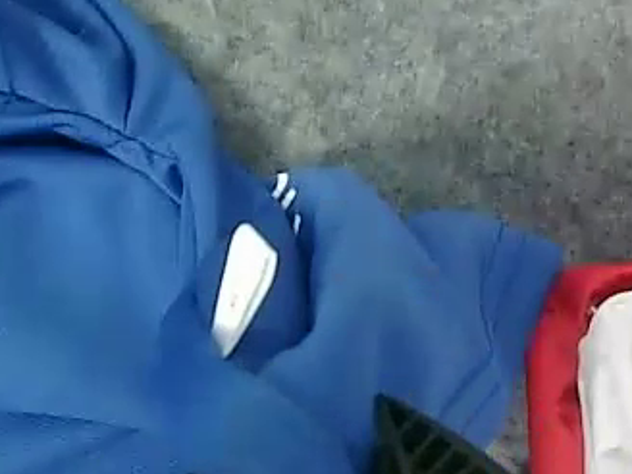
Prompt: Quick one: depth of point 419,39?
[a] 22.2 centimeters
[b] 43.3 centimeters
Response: a

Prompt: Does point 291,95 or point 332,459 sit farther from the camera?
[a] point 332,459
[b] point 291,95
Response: b

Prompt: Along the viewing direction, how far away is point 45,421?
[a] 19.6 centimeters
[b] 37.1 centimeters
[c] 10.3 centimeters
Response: a

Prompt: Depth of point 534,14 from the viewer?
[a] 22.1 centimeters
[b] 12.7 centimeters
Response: a

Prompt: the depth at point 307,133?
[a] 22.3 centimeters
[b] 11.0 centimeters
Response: a

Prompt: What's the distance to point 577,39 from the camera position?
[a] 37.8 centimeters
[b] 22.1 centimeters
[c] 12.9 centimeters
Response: b

